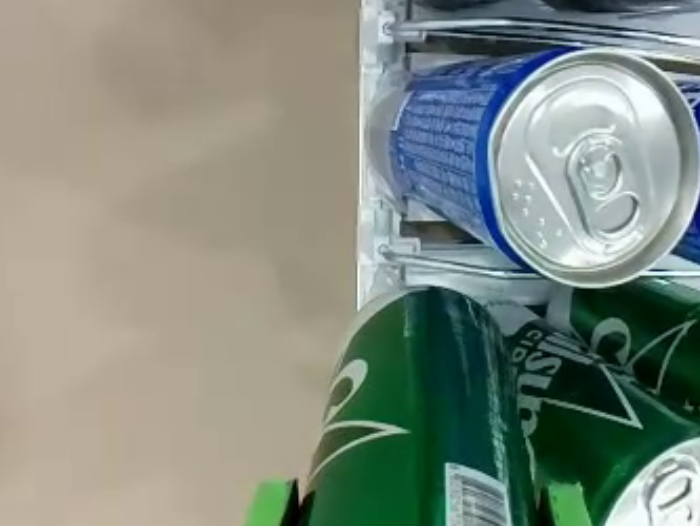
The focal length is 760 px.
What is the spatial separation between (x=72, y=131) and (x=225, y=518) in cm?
17.5

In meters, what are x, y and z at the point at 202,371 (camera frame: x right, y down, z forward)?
(-0.060, 0.043, 0.301)

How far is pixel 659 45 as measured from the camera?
293 mm

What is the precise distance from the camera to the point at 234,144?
28.4cm

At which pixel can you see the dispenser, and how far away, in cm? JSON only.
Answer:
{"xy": [373, 106], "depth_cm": 28.3}

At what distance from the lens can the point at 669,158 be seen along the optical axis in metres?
0.16

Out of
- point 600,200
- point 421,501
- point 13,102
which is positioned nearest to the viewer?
point 421,501

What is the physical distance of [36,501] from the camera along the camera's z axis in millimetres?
302

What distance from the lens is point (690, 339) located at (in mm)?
212

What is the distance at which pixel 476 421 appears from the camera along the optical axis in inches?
5.67

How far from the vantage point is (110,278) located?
11.31 inches

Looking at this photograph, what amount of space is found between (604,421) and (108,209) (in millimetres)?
196

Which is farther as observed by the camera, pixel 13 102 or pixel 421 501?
pixel 13 102

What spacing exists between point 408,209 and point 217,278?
7.9 cm

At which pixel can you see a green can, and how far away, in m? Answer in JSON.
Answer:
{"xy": [425, 484], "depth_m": 0.121}

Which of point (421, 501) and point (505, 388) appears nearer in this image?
point (421, 501)

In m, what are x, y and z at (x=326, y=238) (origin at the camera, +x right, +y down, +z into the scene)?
(-0.009, -0.010, 0.297)

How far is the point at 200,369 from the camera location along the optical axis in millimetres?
300
